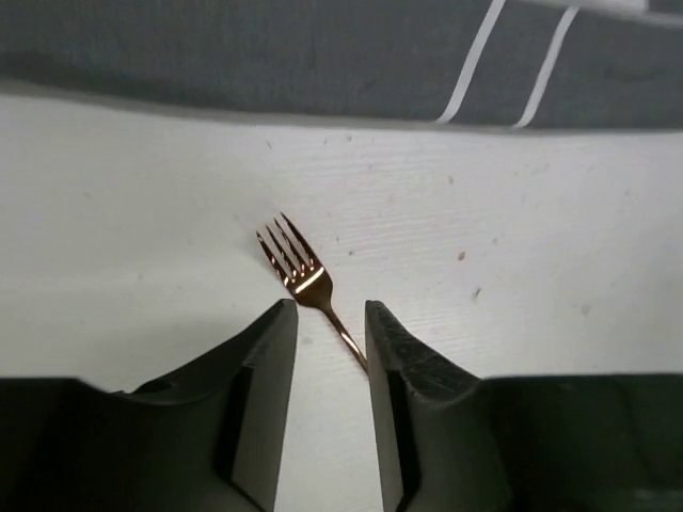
The gripper tips — how far from the copper fork in m? 0.081
